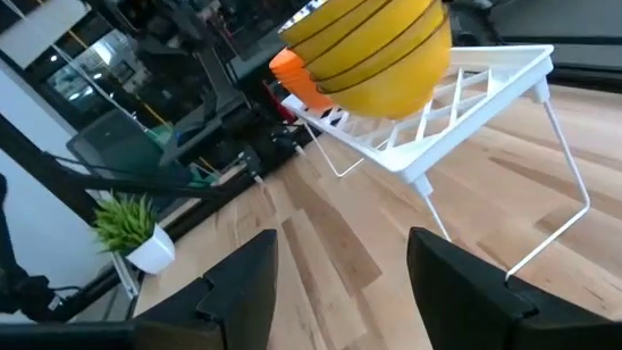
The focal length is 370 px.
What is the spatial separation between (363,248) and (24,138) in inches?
24.61

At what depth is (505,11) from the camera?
9.637 feet

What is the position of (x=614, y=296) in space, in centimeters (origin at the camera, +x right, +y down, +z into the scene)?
(21.0, 8.4, 25.1)

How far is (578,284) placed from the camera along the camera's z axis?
0.269 metres

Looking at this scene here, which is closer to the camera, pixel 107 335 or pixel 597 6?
pixel 107 335

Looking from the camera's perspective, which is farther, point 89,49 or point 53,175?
point 89,49

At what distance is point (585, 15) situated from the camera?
7.279 feet

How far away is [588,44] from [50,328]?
2.549 m

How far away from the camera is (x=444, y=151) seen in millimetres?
240

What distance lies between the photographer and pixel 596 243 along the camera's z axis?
0.285 meters

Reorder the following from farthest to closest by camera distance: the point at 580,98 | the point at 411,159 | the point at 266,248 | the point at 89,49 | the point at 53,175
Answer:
the point at 89,49 > the point at 53,175 > the point at 580,98 > the point at 411,159 > the point at 266,248

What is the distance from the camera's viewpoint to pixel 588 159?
1.150 feet

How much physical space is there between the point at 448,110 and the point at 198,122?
1226 millimetres

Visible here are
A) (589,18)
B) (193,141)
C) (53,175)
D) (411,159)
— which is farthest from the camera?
(589,18)

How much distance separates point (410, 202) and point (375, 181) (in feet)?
0.299

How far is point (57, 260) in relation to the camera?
110.29 inches

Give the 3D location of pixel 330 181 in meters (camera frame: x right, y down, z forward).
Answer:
(0.033, 0.011, 0.615)

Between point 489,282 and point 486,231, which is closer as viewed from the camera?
point 489,282

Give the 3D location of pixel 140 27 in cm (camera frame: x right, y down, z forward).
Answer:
(-21.8, -18.8, 47.2)

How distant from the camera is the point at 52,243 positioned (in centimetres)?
278.4

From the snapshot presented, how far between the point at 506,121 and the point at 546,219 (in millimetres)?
183

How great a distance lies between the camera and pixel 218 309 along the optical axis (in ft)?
0.202

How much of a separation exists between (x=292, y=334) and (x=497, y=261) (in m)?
0.222
